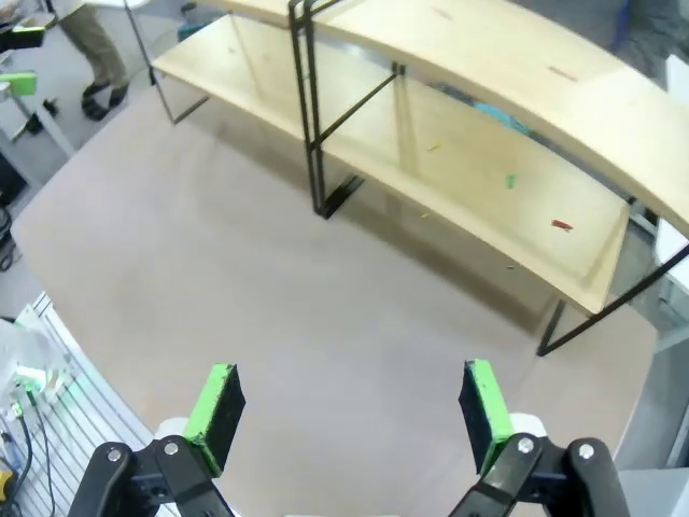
Q1. Could you check if the point at <154, 237> is closer to the camera than 100 cm? Reply YES or NO.
A1. YES

Q2. Could you check if the point at <279, 463> is closer to the camera than 30 cm? Reply YES or NO.
A2. NO

Q3. Could you check if the point at <409, 487> is closer to the camera than 110 cm? Reply YES or NO.
A3. YES

